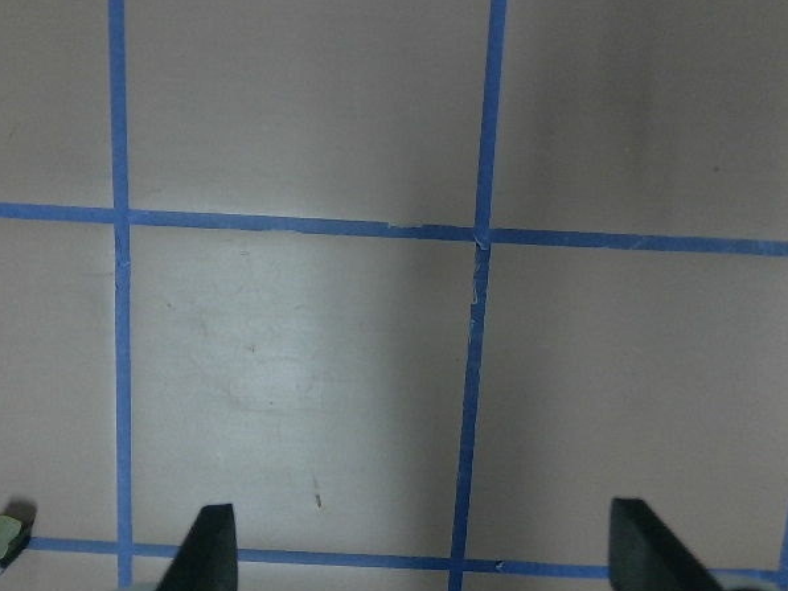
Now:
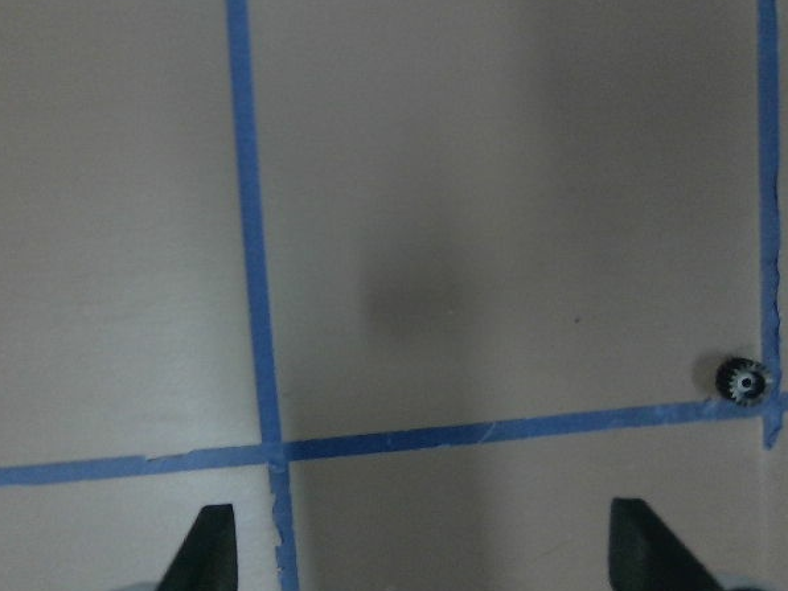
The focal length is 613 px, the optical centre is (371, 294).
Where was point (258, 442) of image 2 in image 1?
[472, 225]
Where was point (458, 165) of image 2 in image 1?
[655, 40]
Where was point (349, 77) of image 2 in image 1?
out of view
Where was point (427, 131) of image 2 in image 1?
[638, 11]
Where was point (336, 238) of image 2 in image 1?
[557, 81]
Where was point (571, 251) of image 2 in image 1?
[723, 117]
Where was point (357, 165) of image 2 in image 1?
[583, 29]
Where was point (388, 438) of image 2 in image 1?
[565, 236]
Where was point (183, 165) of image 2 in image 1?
[456, 9]
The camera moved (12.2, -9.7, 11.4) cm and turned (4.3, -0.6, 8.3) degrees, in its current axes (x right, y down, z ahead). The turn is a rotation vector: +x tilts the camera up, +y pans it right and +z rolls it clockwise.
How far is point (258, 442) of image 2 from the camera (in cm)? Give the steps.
Match in image 1: (472, 225)
Lens distortion: small
With the camera's turn undone = (472, 225) rotated by (-4.3, 0.6, -8.3) degrees = (470, 257)
Disparity in x = 470 − 258 = 212 px
Pixels from centre = 470 − 371 = 99 px
Depth = (focal length × move right − pixels from centre × move ahead) ÷ disparity = (613 × 12.2 − 99 × 11.4) ÷ 212 = (7478.6 − 1128.6) ÷ 212 = 6350 ÷ 212 = 30.0 cm
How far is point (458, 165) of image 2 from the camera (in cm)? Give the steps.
Match in image 1: (655, 40)
Lens distortion: small
With the camera's turn undone = (655, 40) rotated by (-4.3, 0.6, -8.3) degrees = (619, 54)
Disparity in x = 619 − 458 = 161 px
Pixels from centre = 619 − 371 = 248 px
Depth = (focal length × move right − pixels from centre × move ahead) ÷ disparity = (613 × 12.2 − 248 × 11.4) ÷ 161 = (7478.6 − 2827.2) ÷ 161 = 4651.4 ÷ 161 = 28.9 cm
